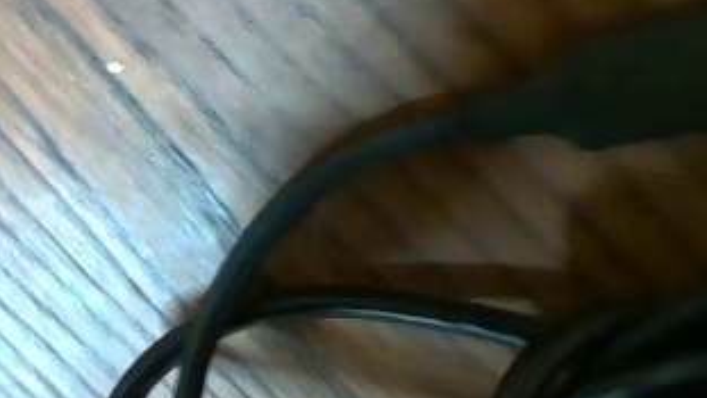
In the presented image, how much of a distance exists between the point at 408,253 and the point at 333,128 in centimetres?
2.0

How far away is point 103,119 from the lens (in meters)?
0.101

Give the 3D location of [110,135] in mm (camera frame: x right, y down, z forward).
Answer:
(-33, -9, 102)

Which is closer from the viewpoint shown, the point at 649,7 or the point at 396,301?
the point at 649,7

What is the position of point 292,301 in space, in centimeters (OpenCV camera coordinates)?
(-0.9, 1.5, 10.6)

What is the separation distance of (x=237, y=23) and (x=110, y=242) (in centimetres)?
3.9

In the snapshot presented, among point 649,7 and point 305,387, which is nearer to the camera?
point 649,7

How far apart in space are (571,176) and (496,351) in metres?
0.029

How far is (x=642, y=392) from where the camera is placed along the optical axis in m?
0.086

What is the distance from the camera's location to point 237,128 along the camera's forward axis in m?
0.099

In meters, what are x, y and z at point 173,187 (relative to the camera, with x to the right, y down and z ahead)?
(-0.025, -0.002, 0.104)

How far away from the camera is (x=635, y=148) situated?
3.55 inches

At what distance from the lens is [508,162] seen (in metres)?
0.094

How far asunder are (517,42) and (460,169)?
18 millimetres

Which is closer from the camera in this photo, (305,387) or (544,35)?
(544,35)

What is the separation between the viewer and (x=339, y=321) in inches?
4.28

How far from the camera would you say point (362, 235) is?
4.01 inches

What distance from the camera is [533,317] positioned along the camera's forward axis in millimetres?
102

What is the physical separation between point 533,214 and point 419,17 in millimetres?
30

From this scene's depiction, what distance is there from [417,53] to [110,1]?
3.9 cm

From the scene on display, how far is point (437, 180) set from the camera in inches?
3.80
